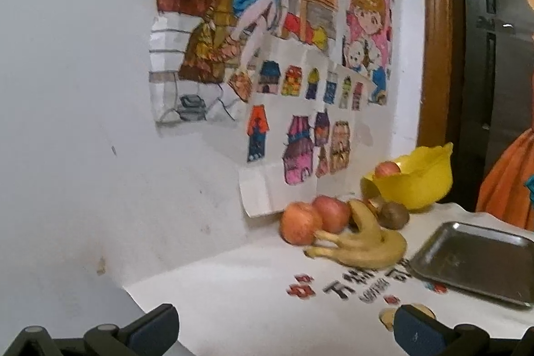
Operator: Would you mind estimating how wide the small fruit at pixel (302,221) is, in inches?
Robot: 2.2
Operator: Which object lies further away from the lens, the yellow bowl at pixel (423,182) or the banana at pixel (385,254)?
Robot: yellow bowl
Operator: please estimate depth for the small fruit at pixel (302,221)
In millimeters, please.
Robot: 474
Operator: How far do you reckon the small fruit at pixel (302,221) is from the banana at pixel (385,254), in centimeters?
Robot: 12.5
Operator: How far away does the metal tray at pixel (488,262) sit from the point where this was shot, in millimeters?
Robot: 471
